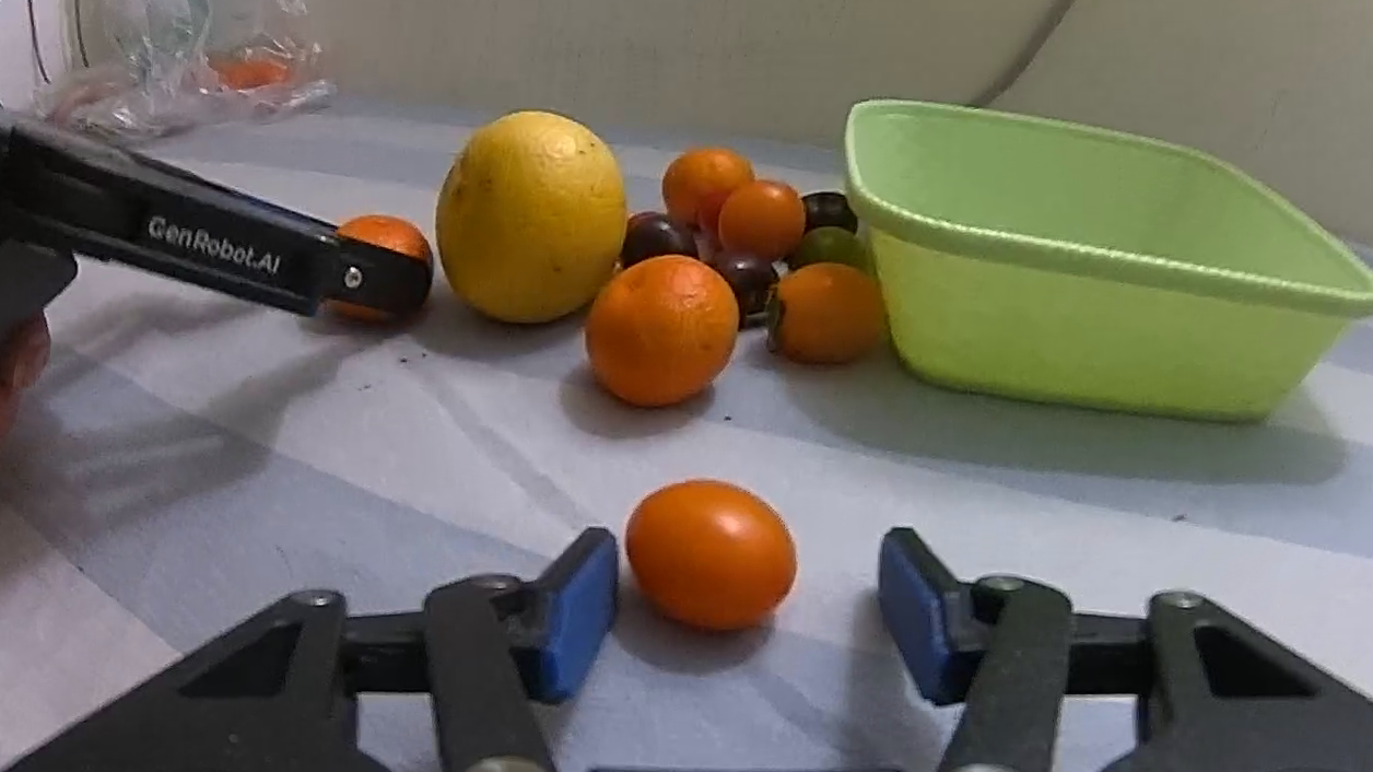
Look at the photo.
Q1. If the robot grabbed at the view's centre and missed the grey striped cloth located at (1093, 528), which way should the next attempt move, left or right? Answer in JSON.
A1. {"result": "right"}

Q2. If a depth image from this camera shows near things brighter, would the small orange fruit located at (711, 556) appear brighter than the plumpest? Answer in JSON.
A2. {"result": "yes"}

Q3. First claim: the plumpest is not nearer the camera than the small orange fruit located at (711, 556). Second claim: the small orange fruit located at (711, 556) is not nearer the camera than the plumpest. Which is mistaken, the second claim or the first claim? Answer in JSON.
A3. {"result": "the second claim"}

